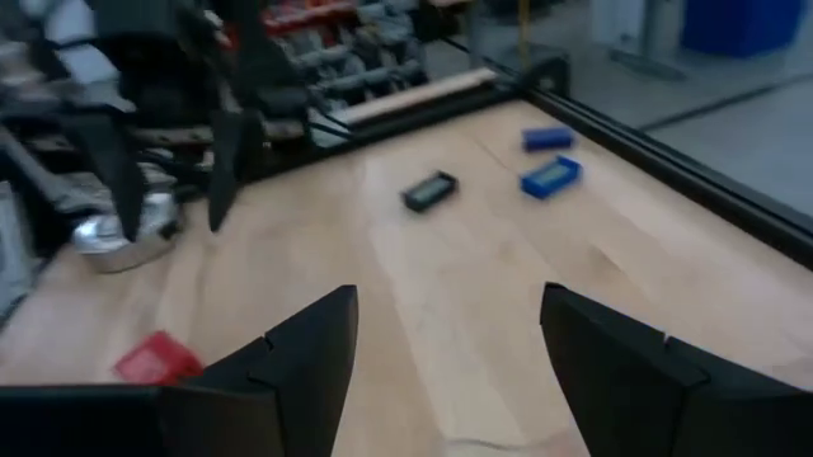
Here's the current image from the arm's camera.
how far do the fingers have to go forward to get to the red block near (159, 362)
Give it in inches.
6.8

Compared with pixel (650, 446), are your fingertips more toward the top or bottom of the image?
top

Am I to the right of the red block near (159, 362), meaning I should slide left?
yes

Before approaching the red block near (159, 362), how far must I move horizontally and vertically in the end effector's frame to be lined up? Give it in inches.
8.3 left, then 6.2 down

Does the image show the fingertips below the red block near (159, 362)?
no

